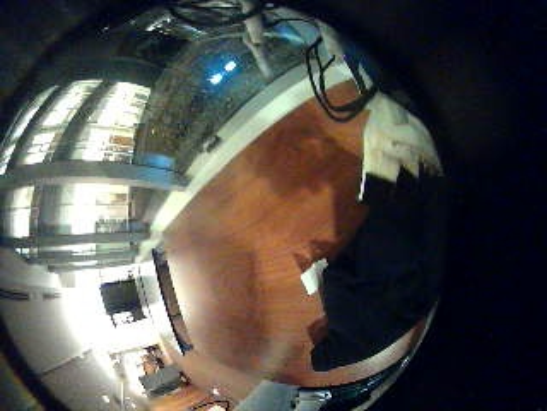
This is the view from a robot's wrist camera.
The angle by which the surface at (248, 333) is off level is 0°.
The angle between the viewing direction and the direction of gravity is 23°.
